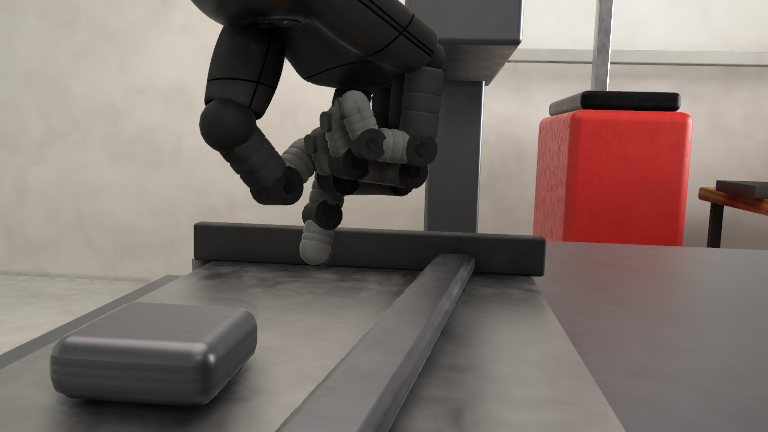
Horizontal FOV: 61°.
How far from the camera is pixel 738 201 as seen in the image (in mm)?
3341

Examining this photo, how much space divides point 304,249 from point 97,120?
4864 millimetres

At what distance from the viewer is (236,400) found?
0.494m

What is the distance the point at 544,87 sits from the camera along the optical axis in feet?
14.085

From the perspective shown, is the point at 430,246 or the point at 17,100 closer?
the point at 430,246

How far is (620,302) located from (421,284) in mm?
400

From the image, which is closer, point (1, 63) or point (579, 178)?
point (579, 178)

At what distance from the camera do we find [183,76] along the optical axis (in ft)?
14.835

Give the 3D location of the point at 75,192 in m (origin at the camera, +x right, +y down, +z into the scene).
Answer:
(-2.238, -0.170, 4.698)

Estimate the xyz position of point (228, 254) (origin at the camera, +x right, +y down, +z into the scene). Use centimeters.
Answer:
(-24.6, 6.1, 102.4)

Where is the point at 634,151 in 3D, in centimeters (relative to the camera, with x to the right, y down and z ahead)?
(113.5, -29.2, 293.5)

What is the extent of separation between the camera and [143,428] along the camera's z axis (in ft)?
1.454

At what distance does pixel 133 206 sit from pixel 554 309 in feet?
13.952

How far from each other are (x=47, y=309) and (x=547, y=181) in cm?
306.3

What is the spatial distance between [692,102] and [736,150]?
0.426 meters

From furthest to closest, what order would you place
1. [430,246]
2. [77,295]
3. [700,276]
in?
[77,295], [700,276], [430,246]

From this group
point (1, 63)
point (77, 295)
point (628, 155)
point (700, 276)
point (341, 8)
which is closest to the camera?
point (341, 8)

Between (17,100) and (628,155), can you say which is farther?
(17,100)

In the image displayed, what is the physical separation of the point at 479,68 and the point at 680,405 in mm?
705

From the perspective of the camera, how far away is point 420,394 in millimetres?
517

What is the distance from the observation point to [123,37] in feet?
14.866

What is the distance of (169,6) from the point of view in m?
4.474

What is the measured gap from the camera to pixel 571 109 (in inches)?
127.82
